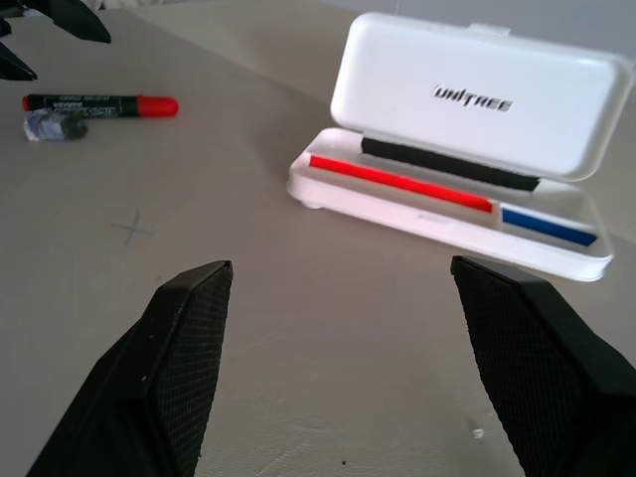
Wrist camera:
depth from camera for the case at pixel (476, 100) Depth: 25.7 cm.
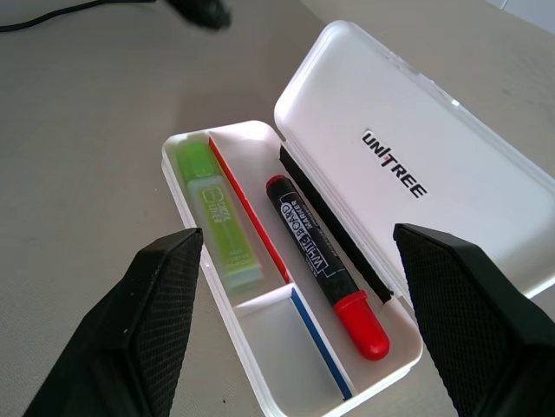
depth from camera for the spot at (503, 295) Depth: 6.3 cm.
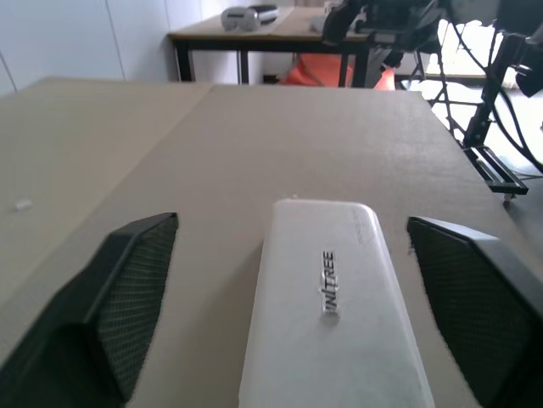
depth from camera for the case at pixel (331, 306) Depth: 15.4 cm.
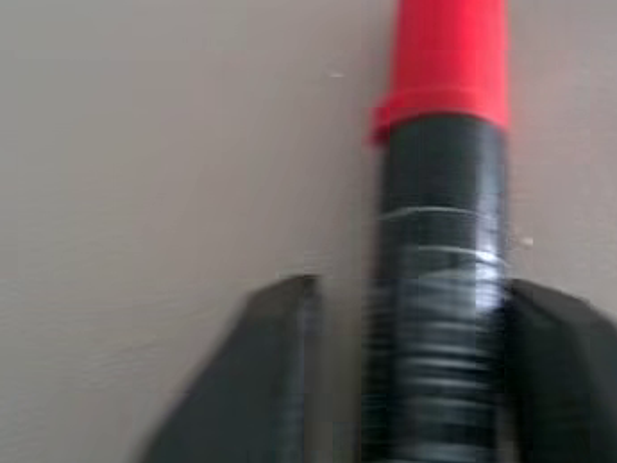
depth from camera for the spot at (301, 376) Depth: 7.5 cm.
